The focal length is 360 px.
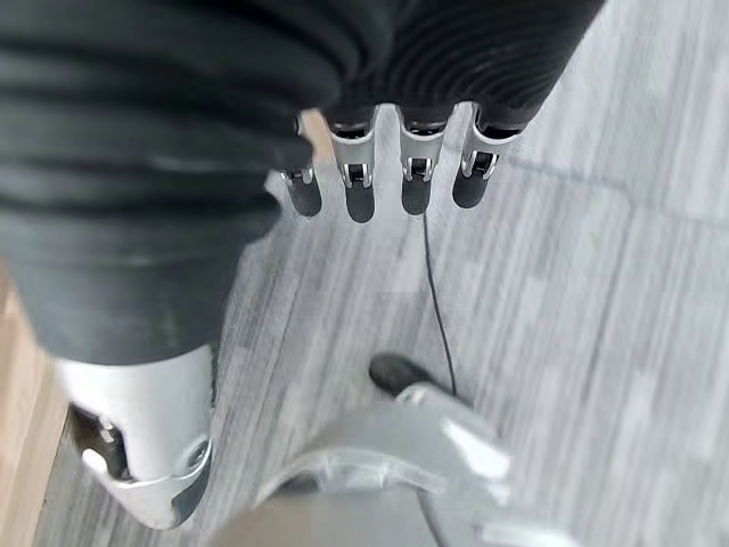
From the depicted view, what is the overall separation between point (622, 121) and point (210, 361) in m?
0.758

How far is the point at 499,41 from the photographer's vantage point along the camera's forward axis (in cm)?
6.7

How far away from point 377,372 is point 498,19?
56.1 centimetres

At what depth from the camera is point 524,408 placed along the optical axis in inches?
22.57

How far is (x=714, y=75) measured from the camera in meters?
0.578

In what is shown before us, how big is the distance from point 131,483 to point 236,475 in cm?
59.9

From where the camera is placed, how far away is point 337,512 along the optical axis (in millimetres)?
163

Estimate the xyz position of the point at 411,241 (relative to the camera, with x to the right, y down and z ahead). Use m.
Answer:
(0.110, -0.082, 0.604)

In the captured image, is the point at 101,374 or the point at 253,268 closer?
the point at 101,374

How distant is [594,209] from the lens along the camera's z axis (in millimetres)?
584

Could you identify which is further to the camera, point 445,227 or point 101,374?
point 445,227

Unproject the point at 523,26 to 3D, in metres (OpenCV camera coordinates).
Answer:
(0.031, -0.046, 0.064)

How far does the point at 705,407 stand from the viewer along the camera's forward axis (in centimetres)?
55.1

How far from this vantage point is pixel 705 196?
1.867 ft

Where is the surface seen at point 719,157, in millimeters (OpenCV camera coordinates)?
(600, -212, 570)

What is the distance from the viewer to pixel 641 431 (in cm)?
55.7

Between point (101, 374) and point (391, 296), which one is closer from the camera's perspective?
point (101, 374)

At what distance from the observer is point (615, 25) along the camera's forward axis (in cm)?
59.9

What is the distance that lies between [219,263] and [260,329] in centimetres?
56.8

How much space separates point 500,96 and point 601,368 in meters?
0.627

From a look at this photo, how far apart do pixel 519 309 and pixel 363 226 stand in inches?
11.35
